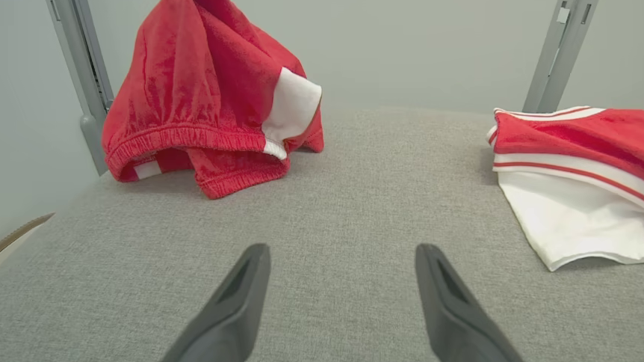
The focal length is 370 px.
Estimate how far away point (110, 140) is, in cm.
30.7
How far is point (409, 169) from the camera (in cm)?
35.0
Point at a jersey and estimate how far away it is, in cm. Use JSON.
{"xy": [601, 149], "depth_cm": 28.9}
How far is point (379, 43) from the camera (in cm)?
75.2
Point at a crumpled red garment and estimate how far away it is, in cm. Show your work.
Location: (203, 90)
Endpoints: (127, 74), (321, 111)
Span in pixels = √((321 - 127)² + (111 - 74)²) = 197 px
Real span ≈ 15.3 cm
Distance from the camera = focal length · real span / span in pixels = 370 · 15.3 / 197 = 28.7 cm
